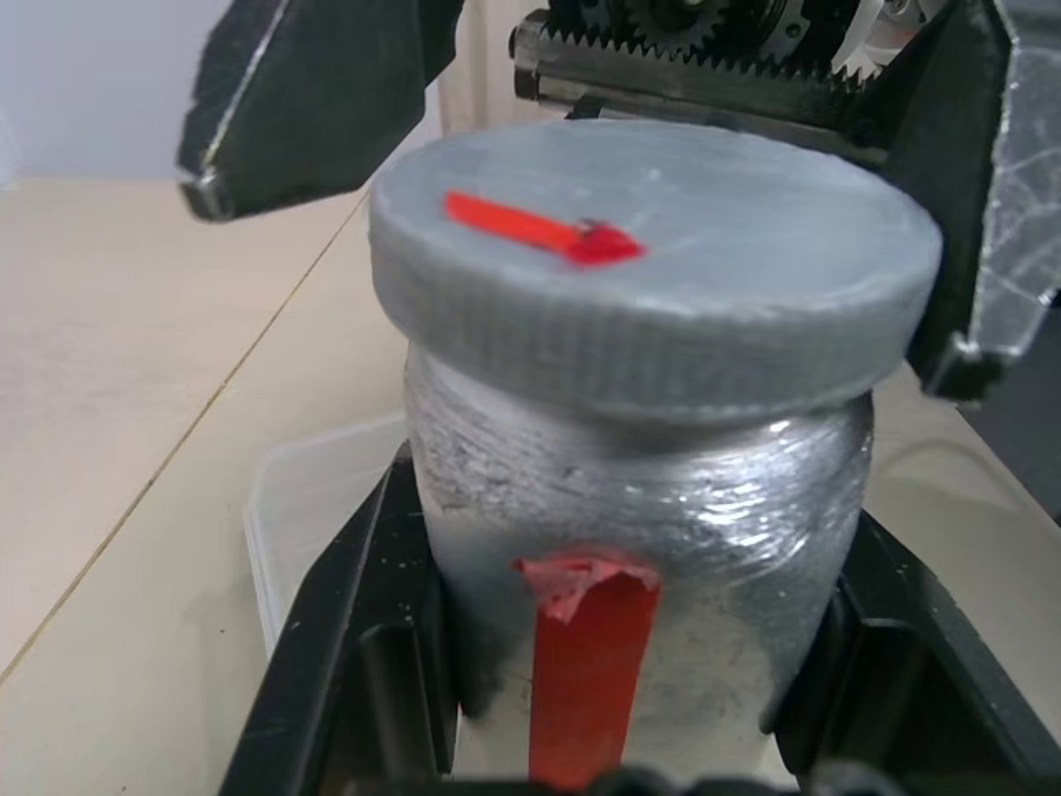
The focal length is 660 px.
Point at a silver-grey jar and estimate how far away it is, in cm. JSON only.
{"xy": [713, 468], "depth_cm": 5.1}
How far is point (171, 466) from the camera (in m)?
0.290
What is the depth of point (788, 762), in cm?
6.9
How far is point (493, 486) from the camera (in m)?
0.055
